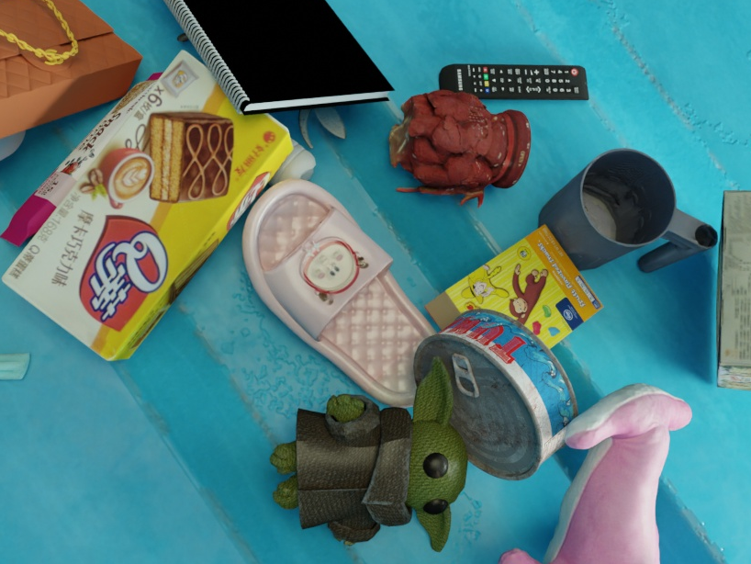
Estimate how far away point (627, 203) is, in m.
0.69
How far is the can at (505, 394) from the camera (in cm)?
65.5
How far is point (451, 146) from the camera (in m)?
0.69
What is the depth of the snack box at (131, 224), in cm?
67.6
